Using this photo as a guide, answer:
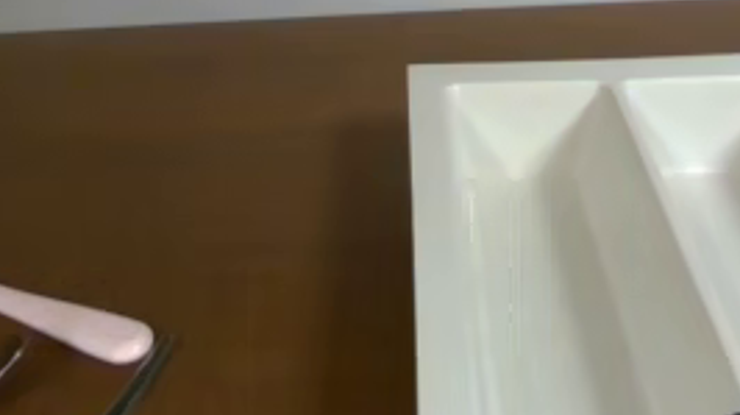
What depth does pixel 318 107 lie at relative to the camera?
1.672ft

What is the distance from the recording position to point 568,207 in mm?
421

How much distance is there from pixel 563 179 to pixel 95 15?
1.161ft

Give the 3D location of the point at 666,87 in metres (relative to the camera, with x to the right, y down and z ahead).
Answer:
(0.132, -0.055, 0.417)

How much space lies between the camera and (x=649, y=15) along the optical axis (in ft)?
1.919

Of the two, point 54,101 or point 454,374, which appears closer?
point 454,374

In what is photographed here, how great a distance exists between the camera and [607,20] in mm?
584

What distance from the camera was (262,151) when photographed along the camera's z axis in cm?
47.2

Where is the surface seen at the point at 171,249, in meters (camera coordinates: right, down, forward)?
(-0.091, 0.019, 0.407)

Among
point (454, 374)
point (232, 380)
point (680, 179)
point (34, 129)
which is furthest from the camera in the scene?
point (34, 129)

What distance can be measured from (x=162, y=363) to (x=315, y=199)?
0.120m

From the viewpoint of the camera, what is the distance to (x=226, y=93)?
0.527 m

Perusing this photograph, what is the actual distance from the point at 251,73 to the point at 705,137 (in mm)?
259

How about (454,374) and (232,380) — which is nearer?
(454,374)

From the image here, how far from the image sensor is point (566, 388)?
0.333 m

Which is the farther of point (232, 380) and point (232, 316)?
point (232, 316)

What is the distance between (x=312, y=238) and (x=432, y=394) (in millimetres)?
155

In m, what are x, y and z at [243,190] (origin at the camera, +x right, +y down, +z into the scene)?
(-0.063, -0.009, 0.443)

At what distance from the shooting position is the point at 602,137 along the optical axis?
0.415 m

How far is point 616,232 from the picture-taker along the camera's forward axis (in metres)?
0.383

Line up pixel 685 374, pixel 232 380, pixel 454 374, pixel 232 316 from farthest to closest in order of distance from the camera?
pixel 232 316, pixel 232 380, pixel 685 374, pixel 454 374

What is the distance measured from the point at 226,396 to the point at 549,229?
163mm
